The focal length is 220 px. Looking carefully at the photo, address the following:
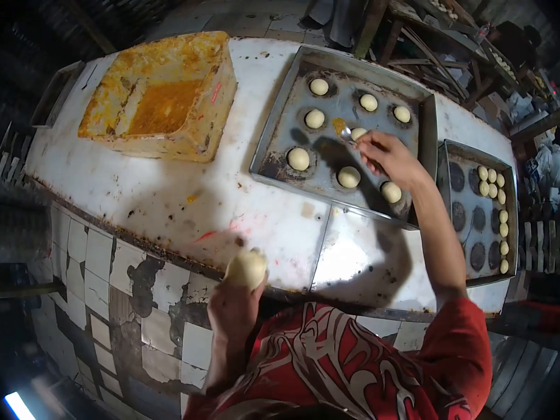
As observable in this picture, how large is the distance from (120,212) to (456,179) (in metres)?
0.993

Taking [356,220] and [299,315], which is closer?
[299,315]

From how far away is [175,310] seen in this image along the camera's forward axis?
1.300 meters

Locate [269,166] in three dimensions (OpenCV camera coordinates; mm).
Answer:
(-24, -100, 489)

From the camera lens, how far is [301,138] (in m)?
0.499

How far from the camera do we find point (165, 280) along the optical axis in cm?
133.3

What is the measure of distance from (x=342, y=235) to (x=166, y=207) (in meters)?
0.434

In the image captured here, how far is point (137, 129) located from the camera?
50.2 centimetres

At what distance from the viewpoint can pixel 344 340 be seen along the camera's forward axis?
287mm

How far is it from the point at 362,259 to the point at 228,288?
0.317 m

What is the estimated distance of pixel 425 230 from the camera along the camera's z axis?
30.6 cm

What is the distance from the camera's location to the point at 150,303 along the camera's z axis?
1296mm

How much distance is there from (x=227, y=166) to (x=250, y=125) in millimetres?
121

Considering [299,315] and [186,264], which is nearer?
[299,315]

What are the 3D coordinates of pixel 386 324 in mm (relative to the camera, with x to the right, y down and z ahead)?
(744, 800, 1211)

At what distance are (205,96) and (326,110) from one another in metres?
0.316

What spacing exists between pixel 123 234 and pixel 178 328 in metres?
1.182

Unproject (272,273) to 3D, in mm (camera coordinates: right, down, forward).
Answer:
(-16, 141, 466)

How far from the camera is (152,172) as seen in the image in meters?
0.502

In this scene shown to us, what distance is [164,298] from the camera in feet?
4.277
